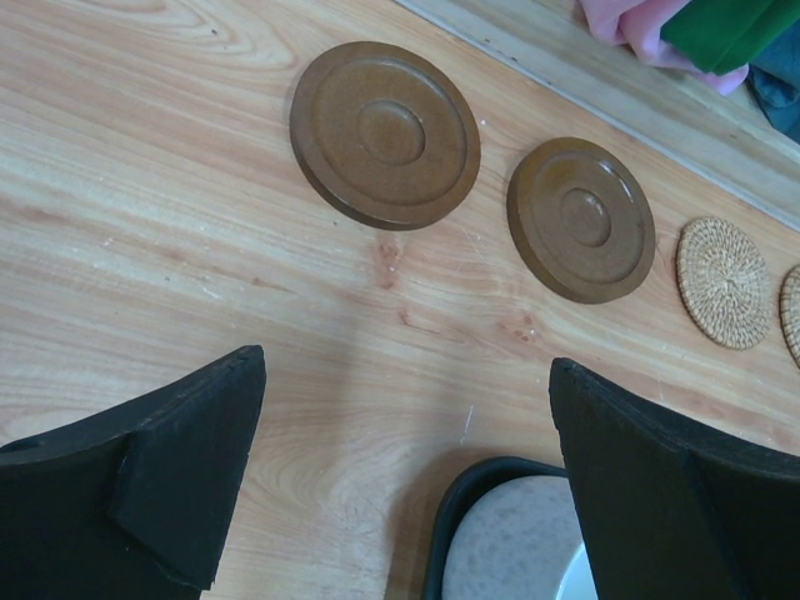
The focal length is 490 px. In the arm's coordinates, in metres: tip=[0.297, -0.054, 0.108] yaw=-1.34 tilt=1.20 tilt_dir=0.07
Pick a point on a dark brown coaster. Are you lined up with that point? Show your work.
Dark brown coaster: pixel (384, 130)
Where the gripper would land if it went straight down: (332, 395)
Error right in the image ~ 0.017 m
Error up in the image ~ 0.145 m
Image right, in the arm's axes = (cos(yaw), sin(yaw)) = (cos(-1.34), sin(-1.34)) = (0.229, -0.973)
Image up, in the arm's axes = (-sin(yaw), cos(yaw)) = (0.973, 0.229)
Move = error right * image right + error up * image up = 0.017 * (0.229, -0.973) + 0.145 * (0.973, 0.229) = (0.145, 0.017) m
Goal = tip + move = (0.297, -0.054) + (0.145, 0.017) = (0.442, -0.037) m
Length of the move = sqrt(0.145**2 + 0.017**2) = 0.146 m
Lined up (within 0.02 m)? 0.146 >= 0.02, so no
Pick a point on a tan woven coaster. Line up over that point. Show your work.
Tan woven coaster: pixel (723, 278)
Where the gripper would land if it went straight down: (332, 395)
Error right in the image ~ 0.280 m
Error up in the image ~ 0.099 m
Image right, in the arm's axes = (cos(yaw), sin(yaw)) = (cos(-1.34), sin(-1.34)) = (0.229, -0.973)
Image up, in the arm's axes = (-sin(yaw), cos(yaw)) = (0.973, 0.229)
Move = error right * image right + error up * image up = 0.280 * (0.229, -0.973) + 0.099 * (0.973, 0.229) = (0.160, -0.250) m
Goal = tip + move = (0.297, -0.054) + (0.160, -0.250) = (0.457, -0.304) m
Length of the move = sqrt(0.160**2 + (-0.250)**2) = 0.297 m
Lined up before the move (within 0.02 m)? 0.297 >= 0.02, so no
